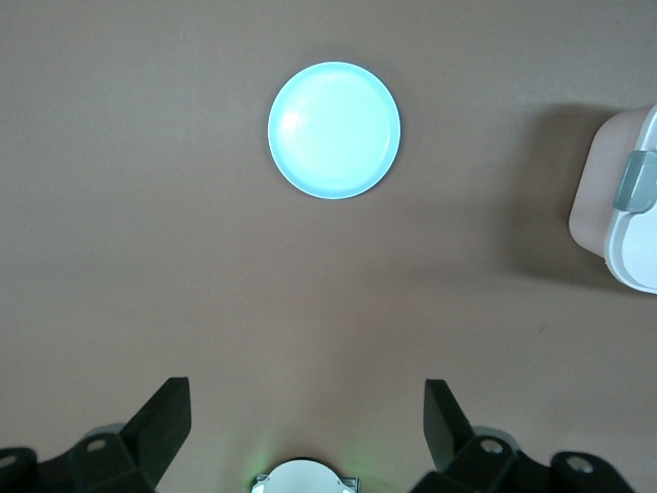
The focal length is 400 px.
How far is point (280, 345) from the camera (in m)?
0.653
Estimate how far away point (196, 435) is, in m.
0.704
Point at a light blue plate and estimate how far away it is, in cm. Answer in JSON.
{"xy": [334, 117], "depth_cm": 55.5}
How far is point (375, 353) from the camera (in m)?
0.650
